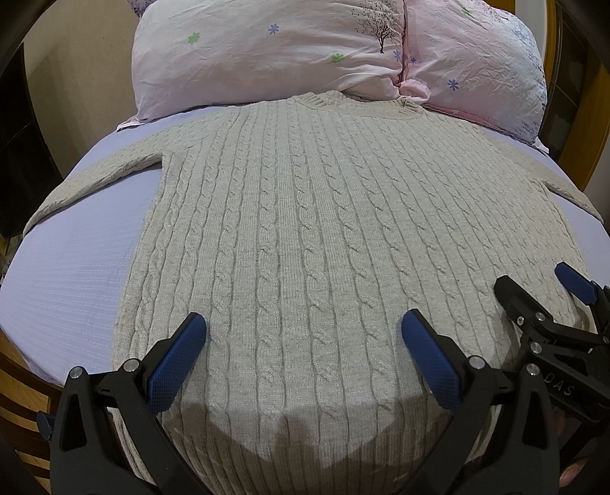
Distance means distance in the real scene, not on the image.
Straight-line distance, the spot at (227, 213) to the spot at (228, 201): 1.2cm.
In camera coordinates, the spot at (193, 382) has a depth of 8.9cm.
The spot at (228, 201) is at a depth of 15.5cm.
